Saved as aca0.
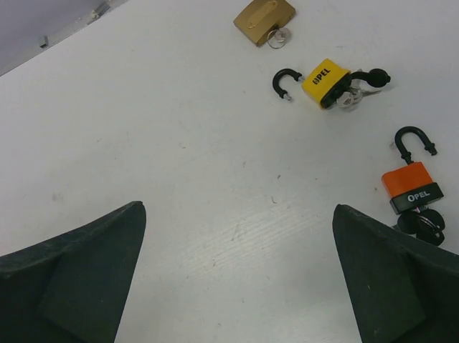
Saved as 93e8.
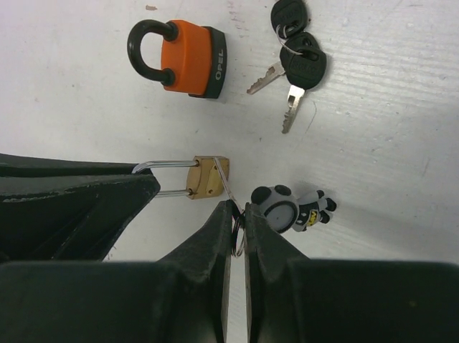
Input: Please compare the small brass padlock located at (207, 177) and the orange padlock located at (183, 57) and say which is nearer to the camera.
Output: orange padlock
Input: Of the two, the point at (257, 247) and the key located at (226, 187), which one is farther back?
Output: key located at (226, 187)
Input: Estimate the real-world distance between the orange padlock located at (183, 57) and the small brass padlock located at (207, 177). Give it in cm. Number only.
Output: 7.9
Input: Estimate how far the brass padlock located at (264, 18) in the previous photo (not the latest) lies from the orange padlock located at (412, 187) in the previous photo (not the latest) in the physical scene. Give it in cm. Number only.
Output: 27.3
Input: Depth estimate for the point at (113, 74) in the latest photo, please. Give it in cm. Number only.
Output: 28.2
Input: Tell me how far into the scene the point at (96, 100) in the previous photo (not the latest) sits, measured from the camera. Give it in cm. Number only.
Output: 47.7
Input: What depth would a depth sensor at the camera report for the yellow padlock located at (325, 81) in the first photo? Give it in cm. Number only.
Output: 34.2
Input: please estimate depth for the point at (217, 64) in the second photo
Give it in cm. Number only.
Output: 20.7
